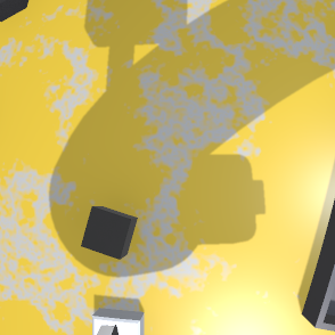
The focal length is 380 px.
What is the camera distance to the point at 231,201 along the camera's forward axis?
0.226 m

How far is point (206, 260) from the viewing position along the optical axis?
0.223 meters

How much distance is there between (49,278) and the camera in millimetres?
230

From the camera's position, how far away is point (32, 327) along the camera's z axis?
0.228 metres

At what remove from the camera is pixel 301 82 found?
0.229 meters

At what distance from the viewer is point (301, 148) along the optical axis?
0.225 meters

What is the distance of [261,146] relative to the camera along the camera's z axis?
22.7 centimetres

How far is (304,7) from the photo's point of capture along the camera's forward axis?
23.4 cm

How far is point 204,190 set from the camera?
0.228 m
